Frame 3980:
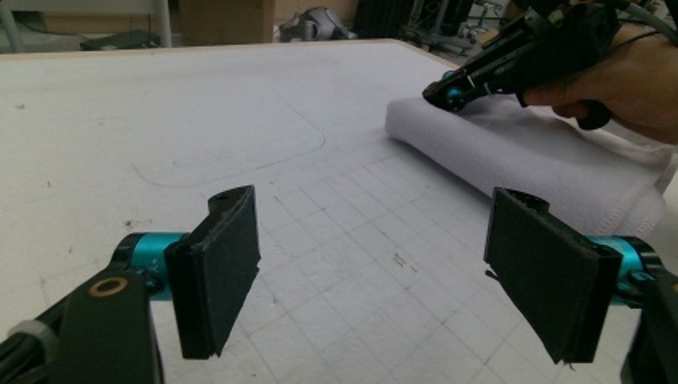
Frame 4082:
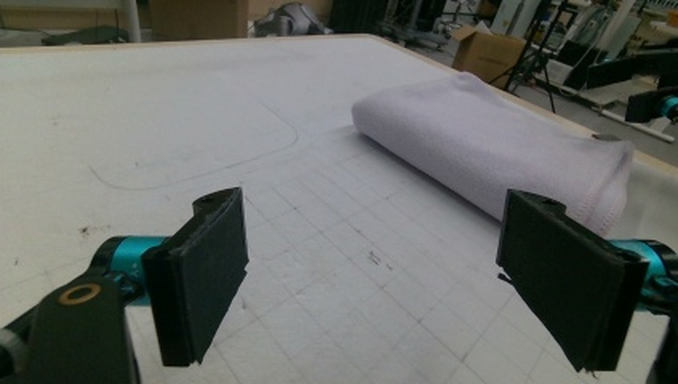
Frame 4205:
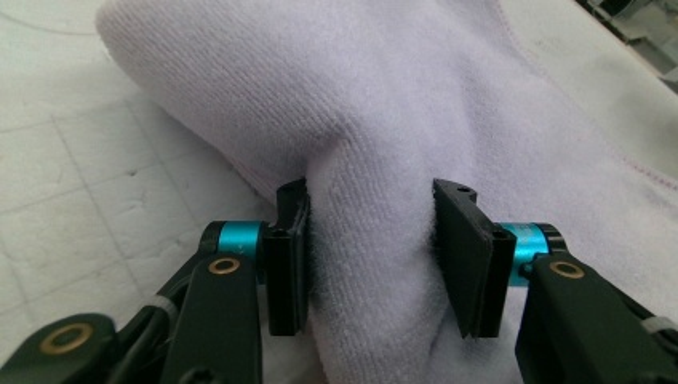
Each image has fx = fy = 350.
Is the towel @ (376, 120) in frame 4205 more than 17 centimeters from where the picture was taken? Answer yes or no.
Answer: No.
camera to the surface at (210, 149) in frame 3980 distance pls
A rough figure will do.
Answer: Roughly 25 centimeters from the viewpoint.
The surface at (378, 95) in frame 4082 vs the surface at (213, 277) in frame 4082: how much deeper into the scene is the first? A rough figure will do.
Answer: It's 21 centimeters farther away.
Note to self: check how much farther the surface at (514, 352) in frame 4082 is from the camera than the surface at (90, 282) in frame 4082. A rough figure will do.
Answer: Something like 10 centimeters.
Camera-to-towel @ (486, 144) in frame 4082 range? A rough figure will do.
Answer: 25 centimeters or so.
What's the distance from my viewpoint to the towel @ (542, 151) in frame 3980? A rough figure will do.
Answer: 26 centimeters, roughly.
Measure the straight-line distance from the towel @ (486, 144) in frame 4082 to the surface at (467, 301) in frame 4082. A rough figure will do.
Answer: Approximately 12 centimeters.
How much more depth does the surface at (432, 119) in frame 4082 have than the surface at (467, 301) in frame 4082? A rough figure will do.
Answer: 9 centimeters, approximately.
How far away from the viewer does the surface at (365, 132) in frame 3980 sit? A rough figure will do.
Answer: About 31 centimeters.
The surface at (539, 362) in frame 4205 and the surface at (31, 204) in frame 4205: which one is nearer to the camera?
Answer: It's the surface at (539, 362) in frame 4205.
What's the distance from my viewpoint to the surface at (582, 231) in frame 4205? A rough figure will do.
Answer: The depth is 16 centimeters.
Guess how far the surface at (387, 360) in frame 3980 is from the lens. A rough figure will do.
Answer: Looks like 15 centimeters.
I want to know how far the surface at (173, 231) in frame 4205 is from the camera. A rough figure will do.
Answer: Maybe 10 centimeters.
